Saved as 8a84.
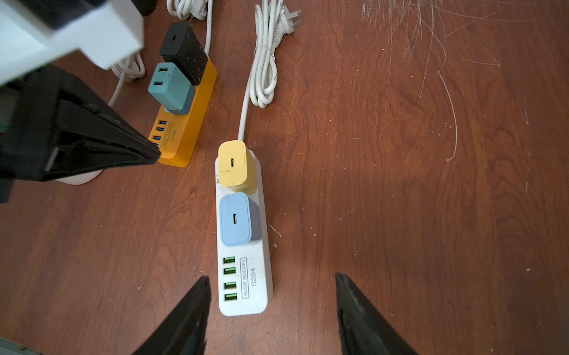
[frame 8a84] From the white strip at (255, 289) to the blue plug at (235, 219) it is 6.9 cm.
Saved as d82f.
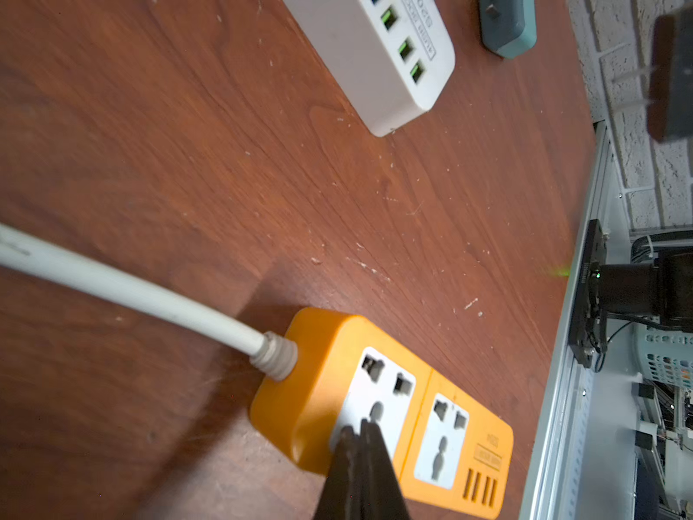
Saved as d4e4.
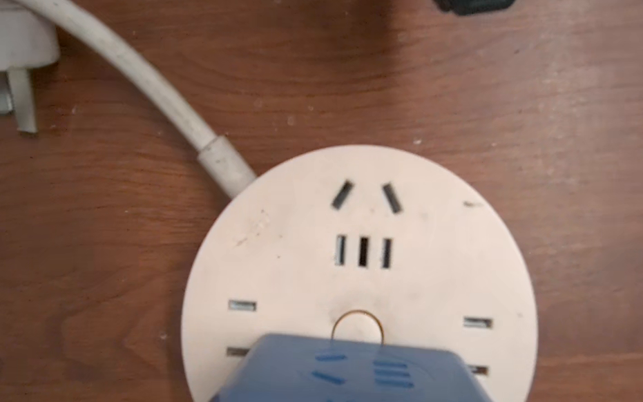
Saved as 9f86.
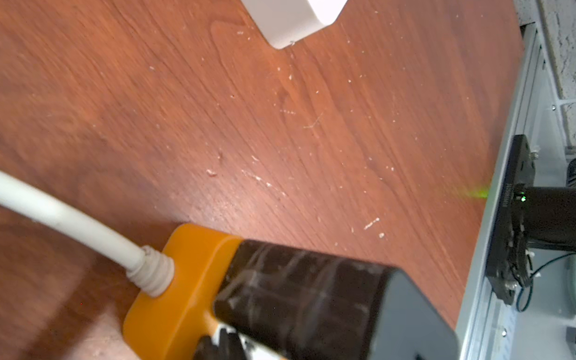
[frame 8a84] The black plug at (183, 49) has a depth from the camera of 24.8 cm.
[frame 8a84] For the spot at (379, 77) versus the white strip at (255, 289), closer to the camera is the white strip at (255, 289).
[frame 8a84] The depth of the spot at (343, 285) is 8.2 cm.
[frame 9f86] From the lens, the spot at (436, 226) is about 29.2 cm away.
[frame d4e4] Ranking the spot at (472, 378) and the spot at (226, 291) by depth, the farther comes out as the spot at (226, 291).
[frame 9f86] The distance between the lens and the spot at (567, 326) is 68.1 cm.
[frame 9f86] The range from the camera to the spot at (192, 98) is 12.0 cm.
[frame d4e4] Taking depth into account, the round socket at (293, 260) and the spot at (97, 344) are 7.8 cm apart.
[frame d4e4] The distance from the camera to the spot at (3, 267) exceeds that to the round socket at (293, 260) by 2.5 cm.
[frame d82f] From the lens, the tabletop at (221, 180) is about 10.2 cm away.
